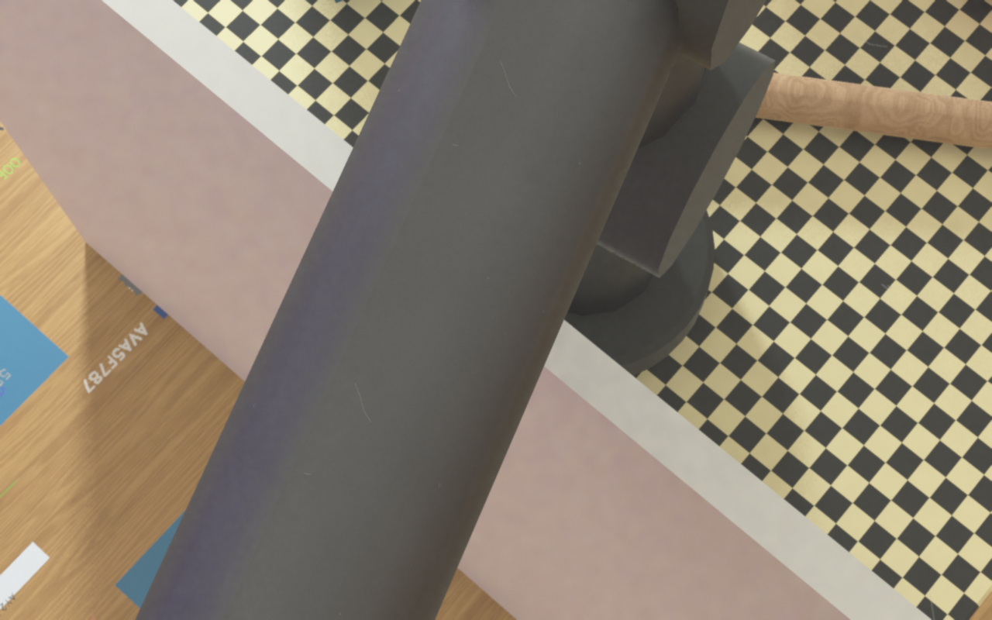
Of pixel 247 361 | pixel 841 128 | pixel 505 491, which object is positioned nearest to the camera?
pixel 841 128

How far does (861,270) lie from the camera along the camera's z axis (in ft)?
2.833

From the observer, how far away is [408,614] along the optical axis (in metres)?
0.438

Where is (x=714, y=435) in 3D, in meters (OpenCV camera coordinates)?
(0.112, 0.064, 0.836)

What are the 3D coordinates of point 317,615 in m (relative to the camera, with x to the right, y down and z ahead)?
(-0.046, 0.079, 0.422)

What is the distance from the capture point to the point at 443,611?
1.429 metres

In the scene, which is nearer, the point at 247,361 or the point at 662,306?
the point at 662,306

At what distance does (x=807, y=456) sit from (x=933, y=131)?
189 mm

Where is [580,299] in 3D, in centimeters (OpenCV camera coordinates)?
(4.1, -0.5, 79.8)

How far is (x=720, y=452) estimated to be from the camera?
636 millimetres

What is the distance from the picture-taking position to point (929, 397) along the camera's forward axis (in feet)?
2.759

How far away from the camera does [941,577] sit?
81.2 centimetres

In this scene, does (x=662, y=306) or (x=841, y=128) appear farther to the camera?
(x=841, y=128)

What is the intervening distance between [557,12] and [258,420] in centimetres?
13.9

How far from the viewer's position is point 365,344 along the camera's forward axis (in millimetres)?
433

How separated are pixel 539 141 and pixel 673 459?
224 mm

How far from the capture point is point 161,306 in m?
1.506

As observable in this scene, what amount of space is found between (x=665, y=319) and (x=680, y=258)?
3.4 centimetres

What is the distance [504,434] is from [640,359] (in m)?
0.368

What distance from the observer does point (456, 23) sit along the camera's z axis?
455 millimetres

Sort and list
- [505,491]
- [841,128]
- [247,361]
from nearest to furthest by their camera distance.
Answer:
[841,128] < [505,491] < [247,361]

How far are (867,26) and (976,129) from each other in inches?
3.57
